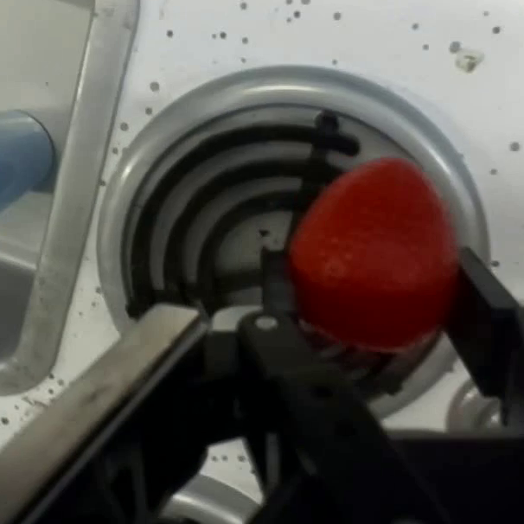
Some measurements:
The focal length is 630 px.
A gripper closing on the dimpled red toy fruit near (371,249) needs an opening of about 4 cm.
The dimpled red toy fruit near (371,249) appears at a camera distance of 15 cm.
